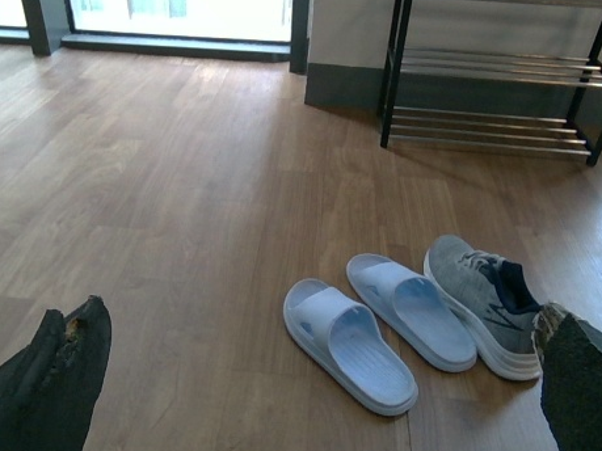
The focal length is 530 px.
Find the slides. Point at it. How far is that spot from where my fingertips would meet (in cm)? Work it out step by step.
Where the fingertips would meet: pixel (316, 315), depth ≈ 10.2 cm
Slides: pixel (349, 344), depth ≈ 69.2 cm
Forward = object depth − fingertip depth = 69.2 − 10.2 = 59.0 cm
Right of the fingertips ≈ 9.5 cm
Down from the fingertips ≈ 16.3 cm
Straight-line distance = √(forward² + right² + down²) = √(59.0² + 9.5² + 16.3²) = 61.9 cm
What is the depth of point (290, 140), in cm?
124.0
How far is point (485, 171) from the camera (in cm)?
112.4
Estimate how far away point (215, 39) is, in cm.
189.2
